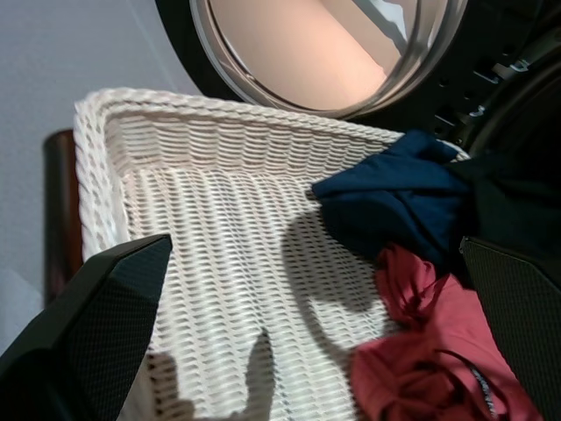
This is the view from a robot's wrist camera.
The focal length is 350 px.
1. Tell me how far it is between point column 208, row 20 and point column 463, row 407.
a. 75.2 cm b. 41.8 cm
b. 41.8 cm
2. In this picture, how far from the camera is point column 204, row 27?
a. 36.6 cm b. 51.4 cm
a. 36.6 cm
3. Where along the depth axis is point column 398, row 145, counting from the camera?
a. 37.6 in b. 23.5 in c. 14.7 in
c. 14.7 in
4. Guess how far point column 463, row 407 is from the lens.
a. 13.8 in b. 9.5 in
b. 9.5 in
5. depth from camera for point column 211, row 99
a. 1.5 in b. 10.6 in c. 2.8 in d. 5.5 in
b. 10.6 in
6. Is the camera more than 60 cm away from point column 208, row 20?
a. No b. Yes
a. No
